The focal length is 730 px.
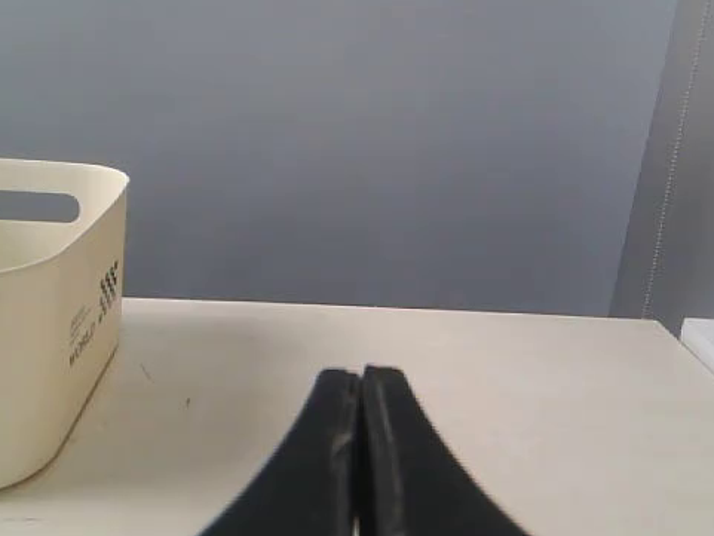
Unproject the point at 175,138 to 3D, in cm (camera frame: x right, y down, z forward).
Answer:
(-22.5, -16.0, 90.4)

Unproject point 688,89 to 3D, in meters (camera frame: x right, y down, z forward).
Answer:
(0.399, -0.215, 0.872)

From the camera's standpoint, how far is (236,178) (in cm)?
92.5

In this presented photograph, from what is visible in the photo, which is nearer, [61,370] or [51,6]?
[61,370]

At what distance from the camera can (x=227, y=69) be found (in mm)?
869

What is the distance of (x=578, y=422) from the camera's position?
1.774 ft

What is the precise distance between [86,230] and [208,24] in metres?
0.468

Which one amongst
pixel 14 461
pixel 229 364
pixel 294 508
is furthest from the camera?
pixel 229 364

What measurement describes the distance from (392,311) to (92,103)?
0.471m

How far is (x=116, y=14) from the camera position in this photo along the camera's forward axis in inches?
33.20

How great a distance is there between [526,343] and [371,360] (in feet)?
0.471

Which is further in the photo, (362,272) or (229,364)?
(362,272)

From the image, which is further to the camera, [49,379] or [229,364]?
[229,364]

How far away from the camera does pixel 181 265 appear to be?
973mm

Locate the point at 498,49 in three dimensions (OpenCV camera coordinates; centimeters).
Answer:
(16.8, -26.1, 86.0)

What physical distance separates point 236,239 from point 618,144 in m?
0.501

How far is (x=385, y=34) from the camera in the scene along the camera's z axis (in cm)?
85.2

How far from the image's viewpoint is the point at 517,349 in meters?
0.637

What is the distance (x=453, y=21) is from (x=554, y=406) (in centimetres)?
48.9

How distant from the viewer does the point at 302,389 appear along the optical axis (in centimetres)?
55.7

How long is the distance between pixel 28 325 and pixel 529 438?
13.03 inches

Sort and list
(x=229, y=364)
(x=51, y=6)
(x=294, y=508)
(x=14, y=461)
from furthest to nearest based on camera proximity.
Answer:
(x=51, y=6) > (x=229, y=364) > (x=14, y=461) > (x=294, y=508)

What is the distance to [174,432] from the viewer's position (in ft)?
1.640
